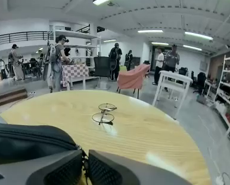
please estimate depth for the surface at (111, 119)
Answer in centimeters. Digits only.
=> 24.0
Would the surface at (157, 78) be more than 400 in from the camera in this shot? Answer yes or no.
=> no
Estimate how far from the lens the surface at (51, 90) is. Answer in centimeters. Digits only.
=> 227.3
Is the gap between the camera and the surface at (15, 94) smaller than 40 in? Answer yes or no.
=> no
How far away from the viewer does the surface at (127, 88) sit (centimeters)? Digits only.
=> 223.8
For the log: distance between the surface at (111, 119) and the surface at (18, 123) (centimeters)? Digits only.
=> 27.2
